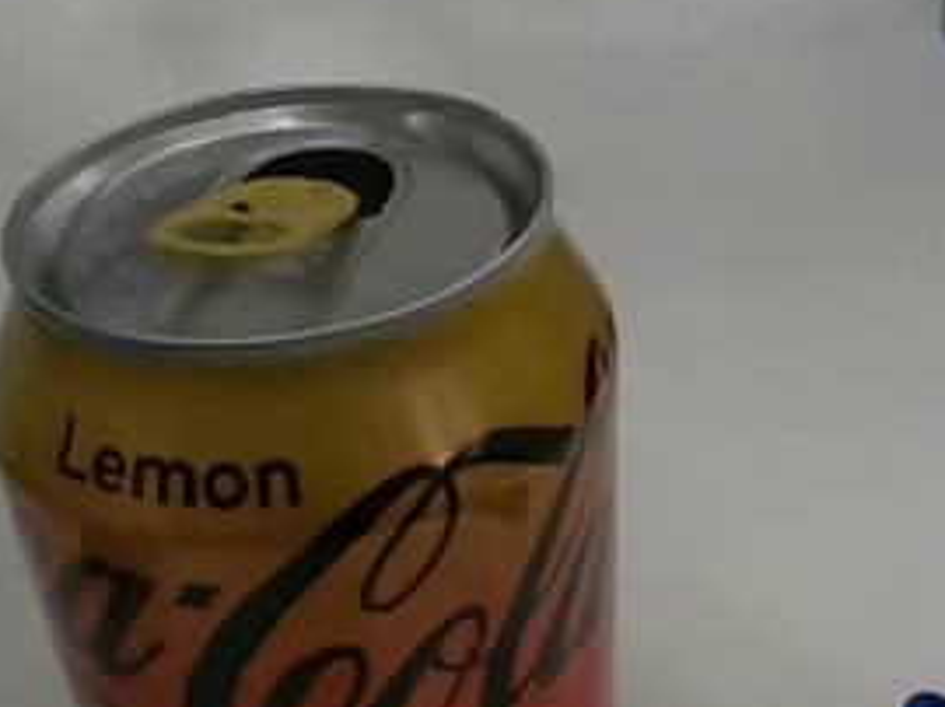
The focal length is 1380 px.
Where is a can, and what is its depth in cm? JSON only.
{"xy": [313, 603], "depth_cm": 12.1}
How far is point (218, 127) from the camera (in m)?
0.152
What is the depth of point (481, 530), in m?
0.124
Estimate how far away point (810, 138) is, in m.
0.414
